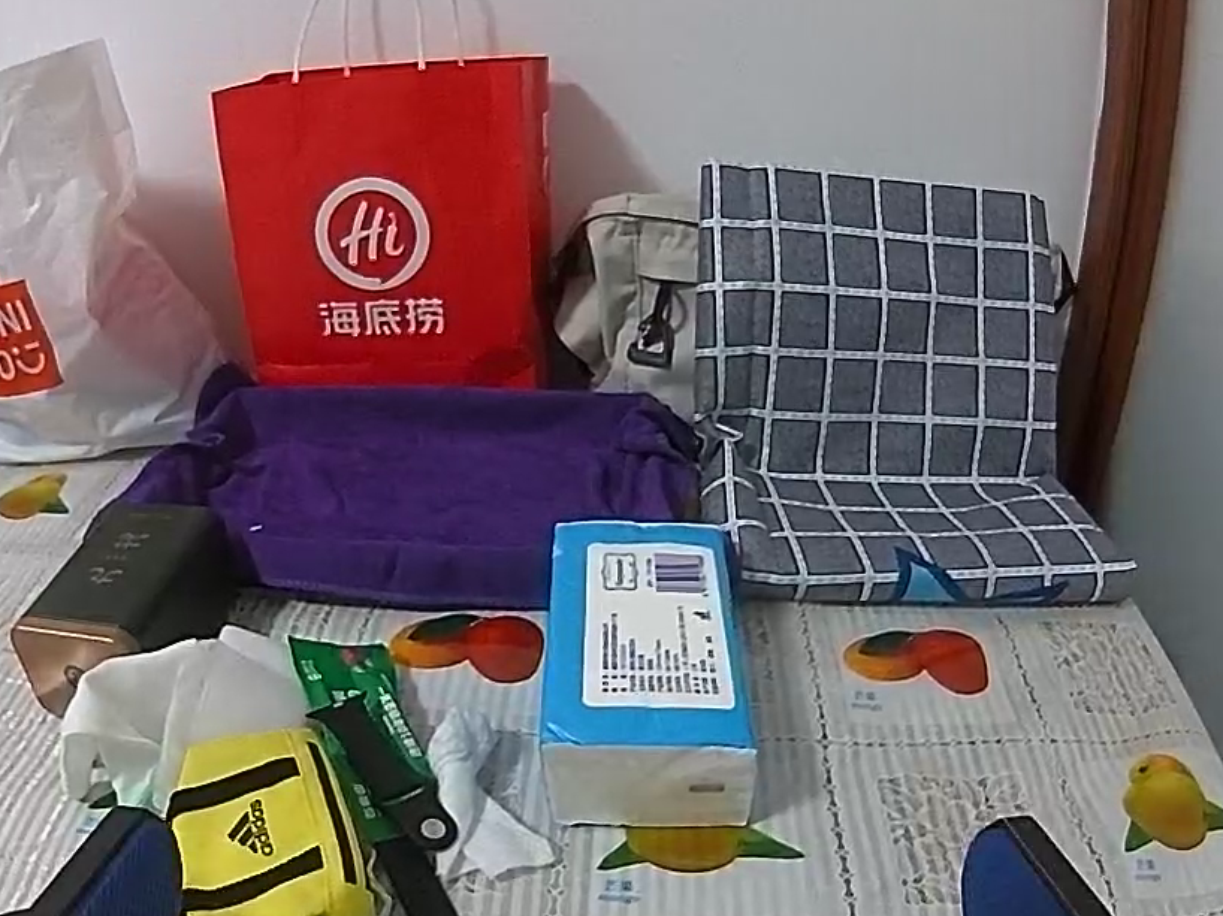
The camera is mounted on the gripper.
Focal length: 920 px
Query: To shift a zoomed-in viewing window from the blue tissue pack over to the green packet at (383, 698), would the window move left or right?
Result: Left
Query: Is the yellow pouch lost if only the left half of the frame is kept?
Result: No
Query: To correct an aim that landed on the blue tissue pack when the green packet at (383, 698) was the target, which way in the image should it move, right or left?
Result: Left
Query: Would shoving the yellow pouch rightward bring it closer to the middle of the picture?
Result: Yes
